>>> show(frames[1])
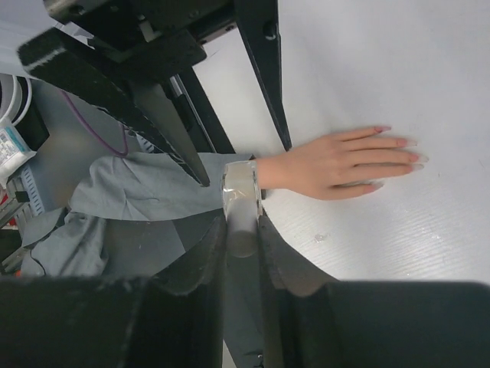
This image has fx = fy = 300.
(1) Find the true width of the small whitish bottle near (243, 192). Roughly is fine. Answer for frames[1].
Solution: Approximately 2 cm
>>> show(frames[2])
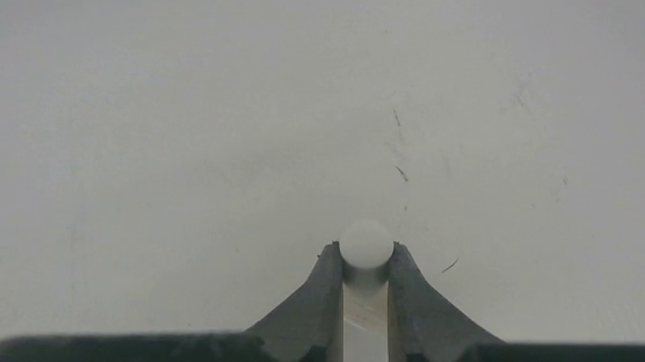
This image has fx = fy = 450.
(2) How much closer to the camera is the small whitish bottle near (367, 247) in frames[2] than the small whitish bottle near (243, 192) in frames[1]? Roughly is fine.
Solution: 3 cm
